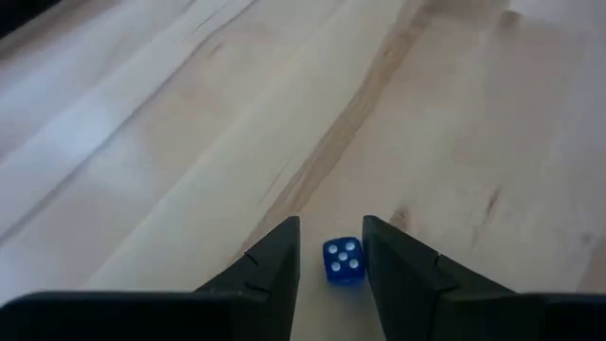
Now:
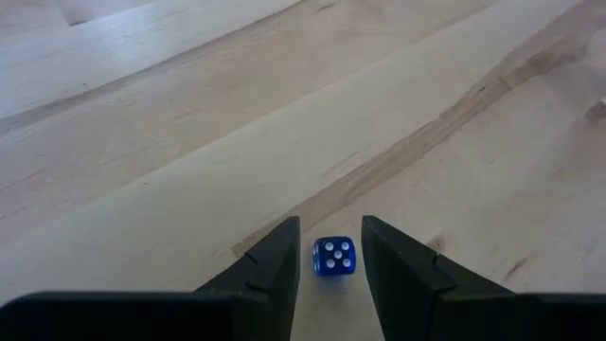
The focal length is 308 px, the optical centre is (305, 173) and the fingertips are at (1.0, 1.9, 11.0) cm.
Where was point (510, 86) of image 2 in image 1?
[414, 38]
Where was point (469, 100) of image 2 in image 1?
[377, 69]
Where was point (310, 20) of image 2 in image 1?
[207, 63]
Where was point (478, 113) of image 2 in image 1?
[392, 74]
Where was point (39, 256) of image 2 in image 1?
out of view
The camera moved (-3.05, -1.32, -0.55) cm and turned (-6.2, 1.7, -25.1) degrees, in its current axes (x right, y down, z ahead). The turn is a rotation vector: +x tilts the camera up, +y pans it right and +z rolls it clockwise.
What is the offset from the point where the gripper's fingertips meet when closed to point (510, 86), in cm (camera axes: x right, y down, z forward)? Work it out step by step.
Same point in image 1: (414, 38)
Lens distortion: small
Without the rotation = (414, 38) rotated by (6.2, -1.7, 25.1) degrees = (464, 60)
Disparity in x = 464 - 510 = -46 px
Pixels from centre = 464 - 305 = 159 px
Depth = (focal length * move right - pixels from centre * move ahead) / disparity = (308 * (-3.05) - 159 * (-0.55)) / (-46) = (-939.4 - (-87.45)) / (-46) = -851.95 / (-46) = 18.5 cm
Right of the camera: about 12.5 cm
Down from the camera: about -5.3 cm
From the fingertips = (right, down, depth) - fingertips = (12.5, -5.3, 18.5) - (1.0, 1.9, 11.0) = (11.5, -7.2, 7.5) cm
Between the fingers? no
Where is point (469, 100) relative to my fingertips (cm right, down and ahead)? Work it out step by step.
Same point in image 1: (377, 69)
Lens distortion: small
Without the rotation = (377, 69) rotated by (6.2, -1.7, 25.1) degrees = (416, 73)
Disparity in x = 416 - 469 = -53 px
Pixels from centre = 416 - 305 = 111 px
Depth = (focal length * move right - pixels from centre * move ahead) / disparity = (308 * (-3.05) - 111 * (-0.55)) / (-53) = (-939.4 - (-61.05)) / (-53) = -878.35 / (-53) = 16.6 cm
Right of the camera = (x - centre x) * depth / focal length = (469 - 305) * 16.6 / 308 = 8.8 cm
Down from the camera = (y - centre y) * depth / focal length = (100 - 173) * 16.6 / 308 = -3.9 cm
From the fingertips = (right, down, depth) - fingertips = (8.8, -3.9, 16.6) - (1.0, 1.9, 11.0) = (7.8, -5.8, 5.6) cm
Between the fingers? no
